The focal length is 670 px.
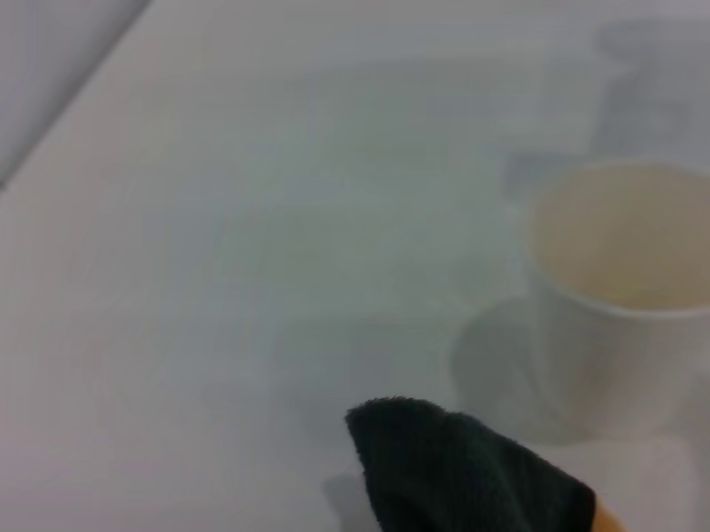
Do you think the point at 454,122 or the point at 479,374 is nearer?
the point at 479,374

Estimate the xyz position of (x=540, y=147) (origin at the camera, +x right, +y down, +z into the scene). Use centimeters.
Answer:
(10.9, -6.8, 38.4)

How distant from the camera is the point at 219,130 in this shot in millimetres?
435

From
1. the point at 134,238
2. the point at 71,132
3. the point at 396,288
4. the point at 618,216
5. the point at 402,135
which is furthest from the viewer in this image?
the point at 71,132

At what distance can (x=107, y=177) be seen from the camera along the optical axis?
41.1 centimetres

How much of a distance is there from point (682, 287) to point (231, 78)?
1.122ft

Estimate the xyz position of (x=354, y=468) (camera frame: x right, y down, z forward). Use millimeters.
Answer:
(3, 76, 257)

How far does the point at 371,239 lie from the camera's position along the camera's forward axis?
0.346 m

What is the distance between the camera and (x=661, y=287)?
256 millimetres

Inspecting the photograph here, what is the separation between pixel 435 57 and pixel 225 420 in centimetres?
30.4

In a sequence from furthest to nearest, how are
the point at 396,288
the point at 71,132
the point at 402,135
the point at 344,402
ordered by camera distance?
the point at 71,132 → the point at 402,135 → the point at 396,288 → the point at 344,402

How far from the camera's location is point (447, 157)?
0.387 m

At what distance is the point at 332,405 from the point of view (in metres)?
0.278

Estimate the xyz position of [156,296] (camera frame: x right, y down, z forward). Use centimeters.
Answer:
(-9.4, 1.4, 33.5)

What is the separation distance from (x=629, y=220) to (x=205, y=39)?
0.388m

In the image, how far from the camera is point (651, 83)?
415 millimetres

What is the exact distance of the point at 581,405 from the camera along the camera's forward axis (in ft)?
0.803

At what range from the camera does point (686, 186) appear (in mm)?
229

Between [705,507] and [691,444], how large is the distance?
0.95 inches

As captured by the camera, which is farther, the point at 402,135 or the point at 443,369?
the point at 402,135

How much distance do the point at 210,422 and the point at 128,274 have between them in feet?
0.354

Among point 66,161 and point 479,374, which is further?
point 66,161

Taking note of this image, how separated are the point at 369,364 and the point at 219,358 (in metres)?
0.068
